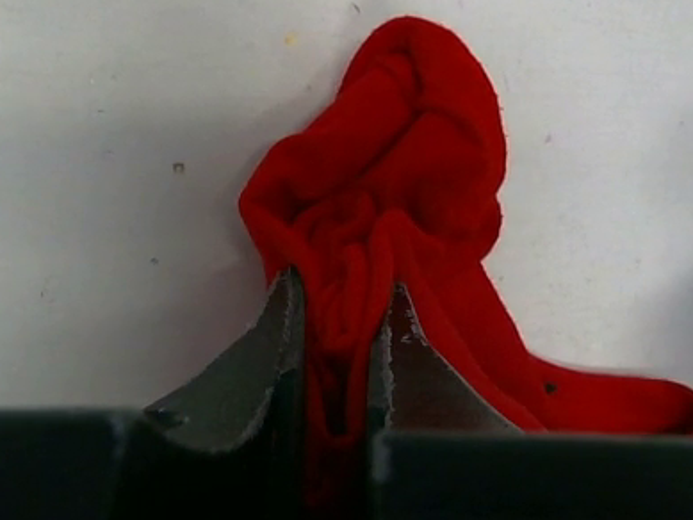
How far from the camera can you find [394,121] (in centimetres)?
17.3

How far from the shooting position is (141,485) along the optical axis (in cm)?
3.6

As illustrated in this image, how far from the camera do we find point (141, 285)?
16.9 cm

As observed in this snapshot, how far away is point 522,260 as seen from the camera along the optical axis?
0.23m

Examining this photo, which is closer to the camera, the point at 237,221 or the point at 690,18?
the point at 237,221

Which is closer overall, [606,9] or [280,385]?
[280,385]

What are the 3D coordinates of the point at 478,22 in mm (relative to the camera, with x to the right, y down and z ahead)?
(40, -73, 207)

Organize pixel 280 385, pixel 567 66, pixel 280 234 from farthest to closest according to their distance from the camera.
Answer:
pixel 567 66 → pixel 280 234 → pixel 280 385

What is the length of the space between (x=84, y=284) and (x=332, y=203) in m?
0.06

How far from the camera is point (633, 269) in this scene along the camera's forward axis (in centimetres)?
26.0

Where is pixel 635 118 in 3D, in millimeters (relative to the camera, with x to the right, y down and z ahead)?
(106, -52, 249)

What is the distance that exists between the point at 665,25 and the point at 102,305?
219mm

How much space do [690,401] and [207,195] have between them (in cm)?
21.1

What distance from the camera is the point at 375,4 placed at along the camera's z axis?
0.19 metres

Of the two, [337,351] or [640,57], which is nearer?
[337,351]

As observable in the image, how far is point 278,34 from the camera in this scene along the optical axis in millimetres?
175

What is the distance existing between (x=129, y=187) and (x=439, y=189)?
0.243 feet

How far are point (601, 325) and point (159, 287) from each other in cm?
16.4

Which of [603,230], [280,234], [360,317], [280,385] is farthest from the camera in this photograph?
[603,230]

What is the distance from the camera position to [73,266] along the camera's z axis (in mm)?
160

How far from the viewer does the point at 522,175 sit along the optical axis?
0.738 ft

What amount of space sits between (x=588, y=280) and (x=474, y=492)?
23.1 centimetres

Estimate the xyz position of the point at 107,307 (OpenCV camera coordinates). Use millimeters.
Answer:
(-55, 11, 165)
